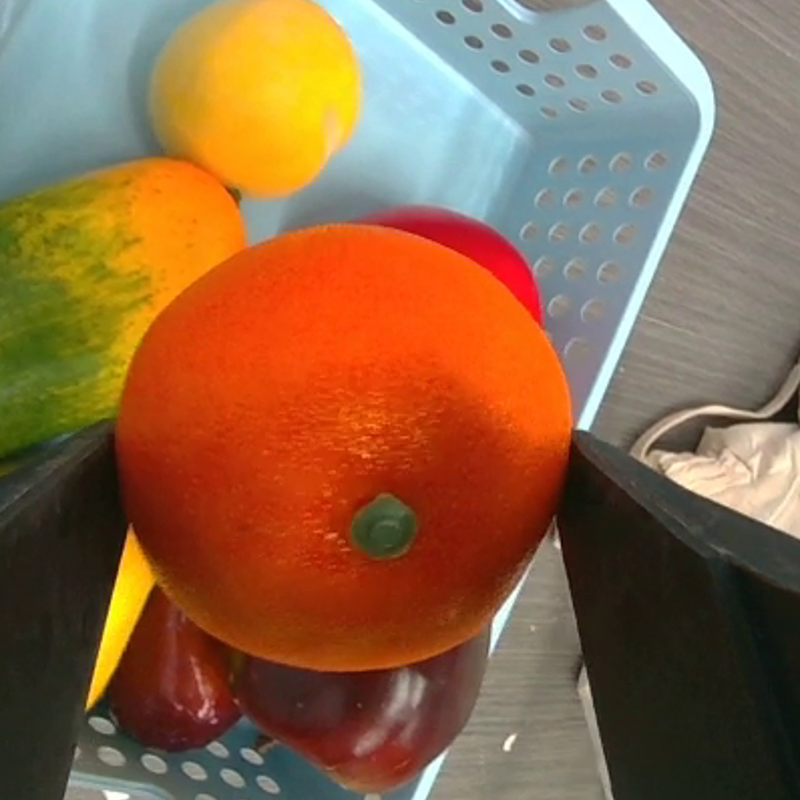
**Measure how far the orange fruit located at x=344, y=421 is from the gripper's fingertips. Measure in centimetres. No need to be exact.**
4

